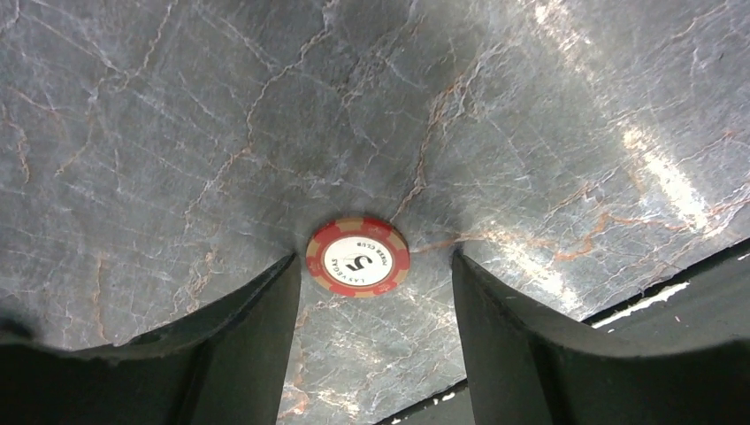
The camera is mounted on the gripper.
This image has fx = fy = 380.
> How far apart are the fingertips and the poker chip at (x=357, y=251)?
10 millimetres.
